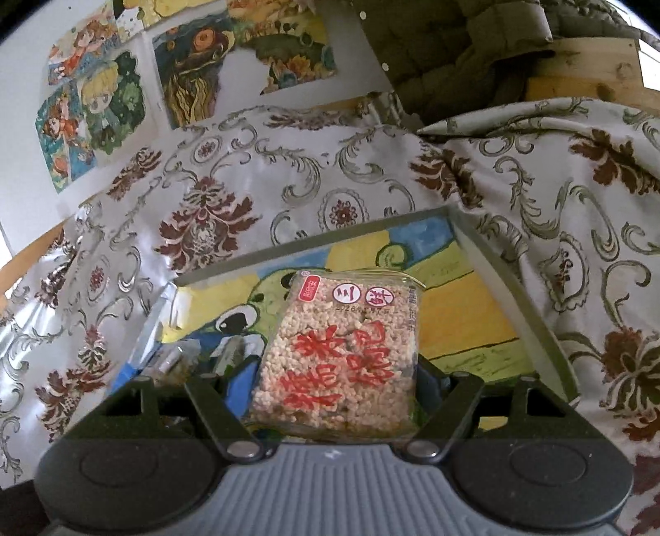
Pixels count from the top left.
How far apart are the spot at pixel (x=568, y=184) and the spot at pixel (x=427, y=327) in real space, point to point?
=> The distance is about 204 millimeters.
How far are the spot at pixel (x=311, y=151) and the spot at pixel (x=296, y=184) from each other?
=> Approximately 62 millimeters.
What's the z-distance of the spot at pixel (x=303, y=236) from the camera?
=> I'd estimate 377 millimeters.
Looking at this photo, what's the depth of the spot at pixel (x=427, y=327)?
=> Roughly 235 millimeters from the viewpoint.
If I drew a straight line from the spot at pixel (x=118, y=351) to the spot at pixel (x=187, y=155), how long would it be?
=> Approximately 368 millimeters.
